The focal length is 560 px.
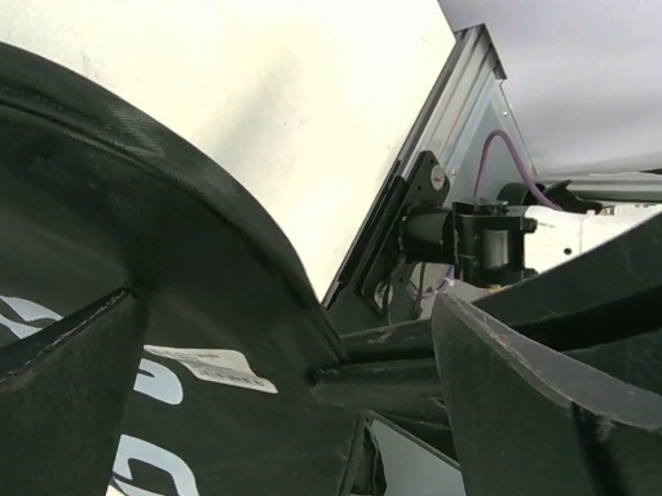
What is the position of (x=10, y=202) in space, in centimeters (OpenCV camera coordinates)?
(-8.2, -1.2, 13.8)

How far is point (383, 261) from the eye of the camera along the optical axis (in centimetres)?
61.3

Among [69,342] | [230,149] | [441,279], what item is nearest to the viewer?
[69,342]

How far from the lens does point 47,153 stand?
0.123m

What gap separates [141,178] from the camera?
126 millimetres

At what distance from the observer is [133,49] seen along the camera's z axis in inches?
14.94

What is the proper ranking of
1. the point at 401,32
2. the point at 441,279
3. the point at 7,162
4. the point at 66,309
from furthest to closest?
the point at 441,279 > the point at 401,32 > the point at 66,309 > the point at 7,162

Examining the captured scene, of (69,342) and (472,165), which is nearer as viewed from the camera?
(69,342)

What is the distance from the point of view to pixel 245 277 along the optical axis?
15.2 centimetres

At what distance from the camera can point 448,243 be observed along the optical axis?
601 millimetres

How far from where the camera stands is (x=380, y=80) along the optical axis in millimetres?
592

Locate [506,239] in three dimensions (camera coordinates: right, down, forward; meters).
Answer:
(0.171, -0.009, 0.557)

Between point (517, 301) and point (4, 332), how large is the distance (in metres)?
0.186

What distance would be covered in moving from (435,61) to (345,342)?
0.555 m

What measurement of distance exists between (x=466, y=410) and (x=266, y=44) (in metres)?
0.414

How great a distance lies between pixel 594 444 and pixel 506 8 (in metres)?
0.739

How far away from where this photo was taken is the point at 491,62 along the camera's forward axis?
77.0 centimetres

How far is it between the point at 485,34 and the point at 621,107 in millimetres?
214

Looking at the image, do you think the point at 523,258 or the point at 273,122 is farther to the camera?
the point at 523,258

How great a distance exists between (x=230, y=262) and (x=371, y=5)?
49.6 cm

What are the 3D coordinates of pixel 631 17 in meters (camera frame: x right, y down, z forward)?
(0.354, -0.272, 0.666)

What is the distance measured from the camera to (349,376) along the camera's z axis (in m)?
0.182

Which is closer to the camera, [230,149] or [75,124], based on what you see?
[75,124]
